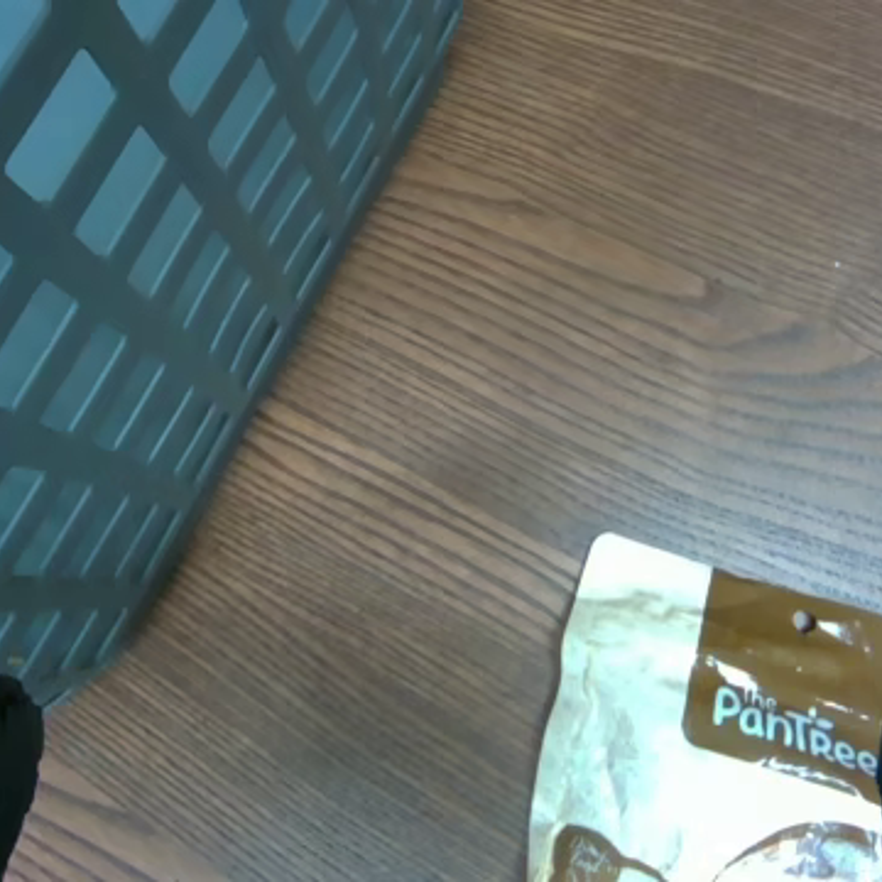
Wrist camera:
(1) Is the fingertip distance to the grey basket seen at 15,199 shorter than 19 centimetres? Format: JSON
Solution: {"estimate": true}
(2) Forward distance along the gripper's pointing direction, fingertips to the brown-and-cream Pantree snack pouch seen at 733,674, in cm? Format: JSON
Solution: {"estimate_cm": 13.3}
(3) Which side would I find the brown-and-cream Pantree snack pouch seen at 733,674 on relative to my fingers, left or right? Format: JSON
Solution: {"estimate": "right"}
